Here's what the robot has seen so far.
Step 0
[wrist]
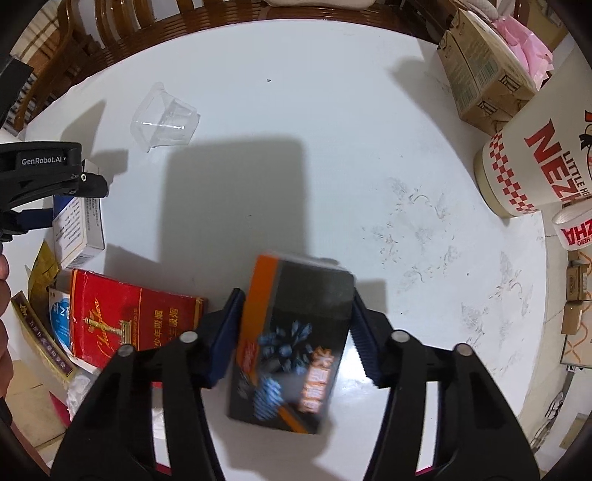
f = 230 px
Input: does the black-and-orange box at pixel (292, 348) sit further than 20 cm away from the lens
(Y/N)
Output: N.
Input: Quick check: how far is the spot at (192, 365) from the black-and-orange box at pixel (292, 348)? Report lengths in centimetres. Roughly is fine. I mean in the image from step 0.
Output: Around 4 cm.
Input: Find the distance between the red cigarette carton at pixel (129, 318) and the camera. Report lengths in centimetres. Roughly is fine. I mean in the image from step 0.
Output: Around 9 cm.
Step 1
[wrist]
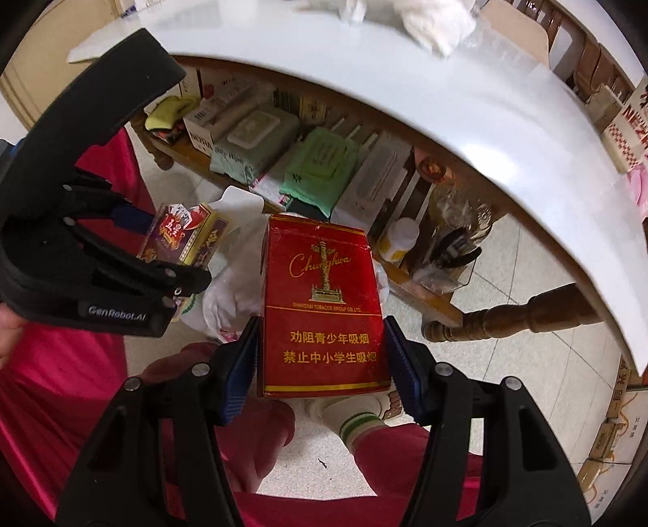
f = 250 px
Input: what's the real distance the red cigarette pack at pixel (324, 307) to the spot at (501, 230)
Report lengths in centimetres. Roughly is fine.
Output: Around 83 cm.
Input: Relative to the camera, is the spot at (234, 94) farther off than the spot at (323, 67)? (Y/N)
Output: Y.
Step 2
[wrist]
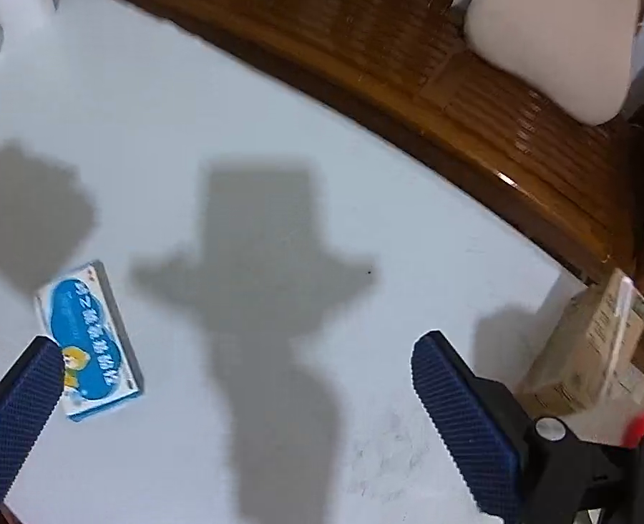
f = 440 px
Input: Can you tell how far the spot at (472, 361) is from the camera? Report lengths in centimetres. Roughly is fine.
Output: Around 36 cm.
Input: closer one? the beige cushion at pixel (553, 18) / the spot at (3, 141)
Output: The spot at (3, 141).
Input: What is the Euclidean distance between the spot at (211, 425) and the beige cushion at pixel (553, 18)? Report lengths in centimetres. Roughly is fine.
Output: Around 98 cm.
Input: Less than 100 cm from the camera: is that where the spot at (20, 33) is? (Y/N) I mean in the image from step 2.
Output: Y.
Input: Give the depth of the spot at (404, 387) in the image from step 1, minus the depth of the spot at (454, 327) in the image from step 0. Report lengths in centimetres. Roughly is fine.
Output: -3 cm.
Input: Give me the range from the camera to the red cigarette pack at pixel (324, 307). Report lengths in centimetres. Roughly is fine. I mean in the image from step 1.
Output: Around 11 cm.
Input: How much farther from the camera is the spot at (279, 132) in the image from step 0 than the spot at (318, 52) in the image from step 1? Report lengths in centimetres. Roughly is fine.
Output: 5 cm.
